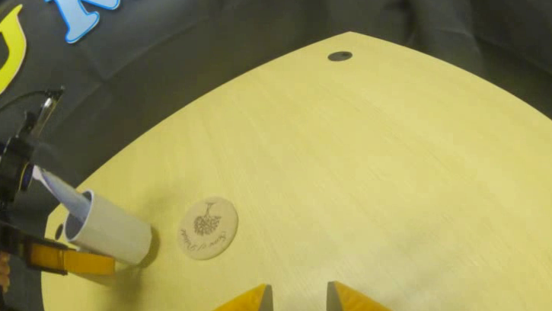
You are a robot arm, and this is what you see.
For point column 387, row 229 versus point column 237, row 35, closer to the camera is point column 387, row 229.
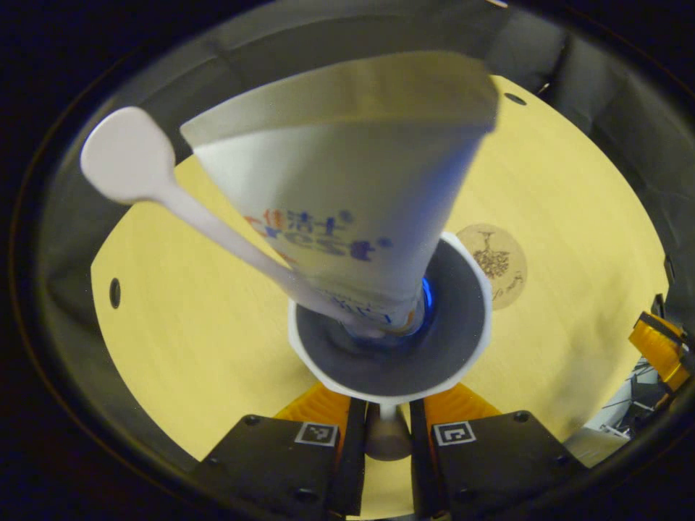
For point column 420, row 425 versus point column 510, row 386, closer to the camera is point column 420, row 425.
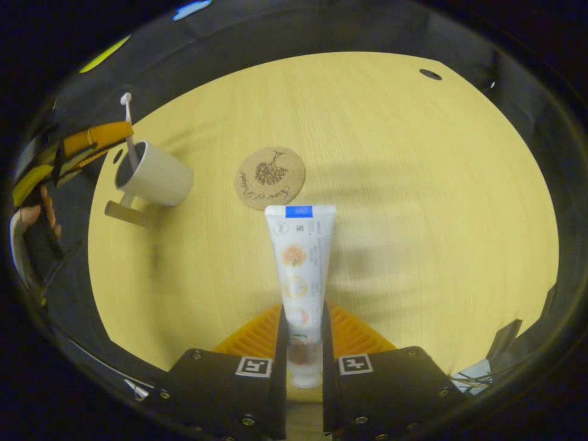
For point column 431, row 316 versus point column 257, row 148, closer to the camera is point column 431, row 316.
